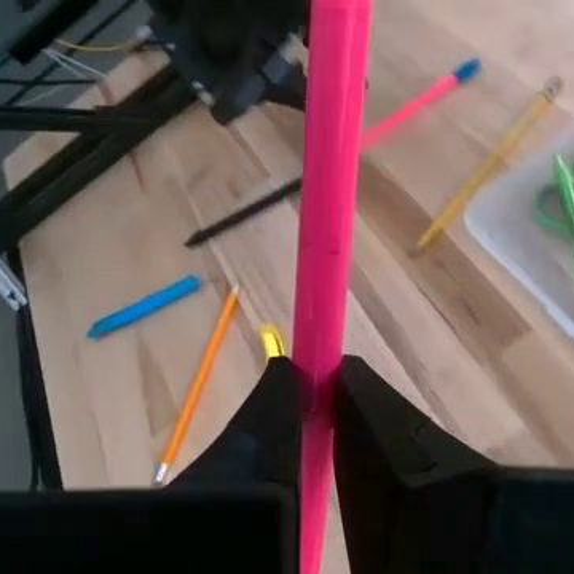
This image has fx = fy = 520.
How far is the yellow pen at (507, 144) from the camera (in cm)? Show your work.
Real size ≈ 18.5 cm
Opposite edges: (419, 252), (561, 80)
Size in the image = √((561 − 419)² + (252 − 80)²) = 223 px
Distance from the camera = focal length × real size ÷ size in the image = 520 × 18.5 ÷ 223 = 43.1 cm
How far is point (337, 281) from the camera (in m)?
0.093
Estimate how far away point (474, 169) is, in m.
0.422
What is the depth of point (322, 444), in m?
0.093
